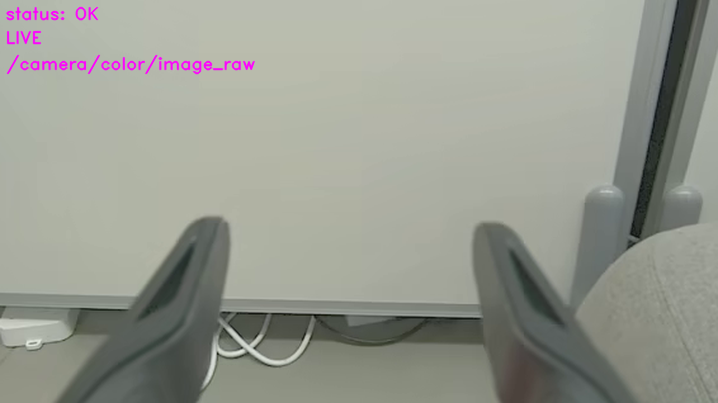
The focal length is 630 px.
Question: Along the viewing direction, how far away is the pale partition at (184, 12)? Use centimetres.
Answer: 61.7 centimeters.

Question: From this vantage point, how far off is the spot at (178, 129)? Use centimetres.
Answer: 67.8 centimeters.

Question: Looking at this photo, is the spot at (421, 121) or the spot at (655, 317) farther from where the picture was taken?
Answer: The spot at (421, 121).

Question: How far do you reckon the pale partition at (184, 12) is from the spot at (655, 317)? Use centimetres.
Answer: 50.4 centimeters.

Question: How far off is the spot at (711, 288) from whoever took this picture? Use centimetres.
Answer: 34.3 centimeters.

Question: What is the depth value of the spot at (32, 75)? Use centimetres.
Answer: 66.1 centimeters.

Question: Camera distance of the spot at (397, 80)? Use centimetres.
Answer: 63.3 centimeters.

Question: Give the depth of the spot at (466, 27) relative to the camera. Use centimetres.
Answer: 60.3 centimeters.

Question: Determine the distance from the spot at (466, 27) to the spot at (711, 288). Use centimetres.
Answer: 35.2 centimeters.

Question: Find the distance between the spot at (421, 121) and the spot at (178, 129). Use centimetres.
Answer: 26.5 centimeters.

